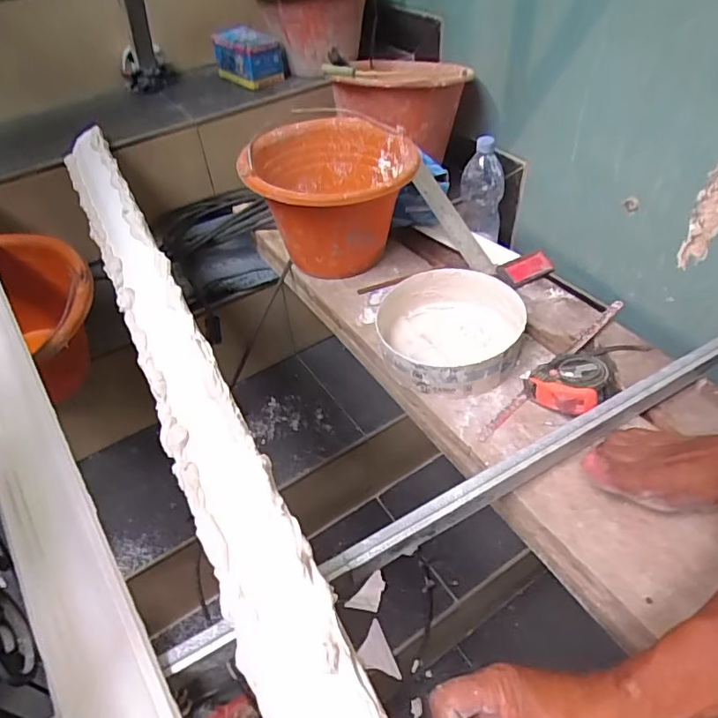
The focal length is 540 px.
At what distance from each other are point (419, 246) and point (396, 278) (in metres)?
0.11

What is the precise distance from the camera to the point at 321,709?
34.3cm

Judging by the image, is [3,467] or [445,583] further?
[445,583]

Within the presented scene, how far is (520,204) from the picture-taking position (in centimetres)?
113.2

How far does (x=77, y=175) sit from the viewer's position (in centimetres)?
88.0

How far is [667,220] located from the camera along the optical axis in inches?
35.15

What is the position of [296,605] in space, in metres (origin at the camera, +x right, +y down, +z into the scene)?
(-0.044, 0.175, 0.382)

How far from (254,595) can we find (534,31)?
3.140 ft

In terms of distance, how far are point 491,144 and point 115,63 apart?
83.7 centimetres

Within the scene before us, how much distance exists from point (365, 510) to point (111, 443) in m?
0.50

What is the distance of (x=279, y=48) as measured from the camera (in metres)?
1.17

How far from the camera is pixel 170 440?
501 mm

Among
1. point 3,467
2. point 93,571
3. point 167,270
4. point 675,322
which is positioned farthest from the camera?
point 675,322

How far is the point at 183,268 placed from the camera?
3.129 feet

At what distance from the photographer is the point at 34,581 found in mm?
451

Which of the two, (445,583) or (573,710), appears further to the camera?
(445,583)

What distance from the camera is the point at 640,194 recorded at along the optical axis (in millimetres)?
901

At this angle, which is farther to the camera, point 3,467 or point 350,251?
point 350,251

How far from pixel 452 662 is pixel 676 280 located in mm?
842

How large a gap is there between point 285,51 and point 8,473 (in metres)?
1.04

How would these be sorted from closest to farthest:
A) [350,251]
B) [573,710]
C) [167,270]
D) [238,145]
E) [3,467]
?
1. [573,710]
2. [3,467]
3. [167,270]
4. [350,251]
5. [238,145]

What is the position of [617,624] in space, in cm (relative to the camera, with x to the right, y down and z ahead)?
(23.3, 23.9, 48.5)

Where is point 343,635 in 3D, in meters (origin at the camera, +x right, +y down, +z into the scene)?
(-0.010, 0.187, 0.364)
